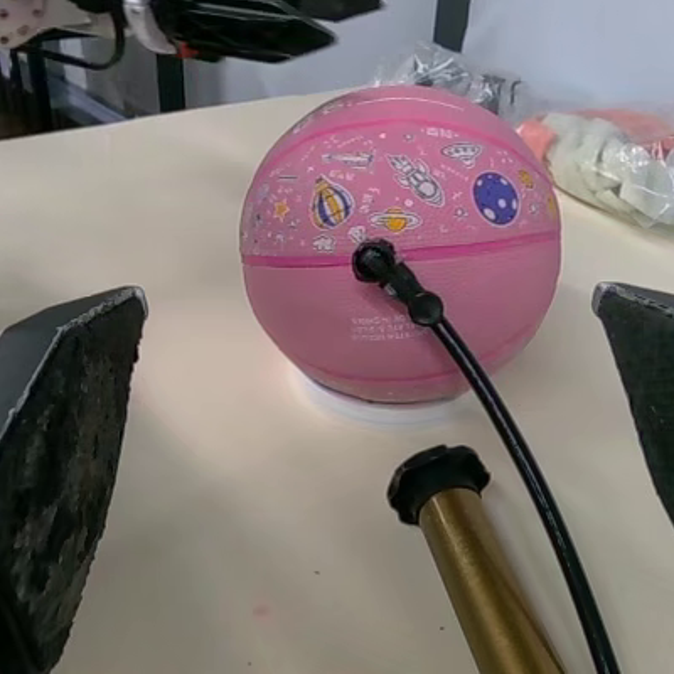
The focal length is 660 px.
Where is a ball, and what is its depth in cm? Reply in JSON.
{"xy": [413, 167], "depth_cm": 30.6}
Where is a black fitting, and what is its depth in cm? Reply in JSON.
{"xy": [443, 467], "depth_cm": 28.3}
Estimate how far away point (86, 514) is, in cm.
7.5
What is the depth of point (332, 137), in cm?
32.3
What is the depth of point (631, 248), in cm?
55.1
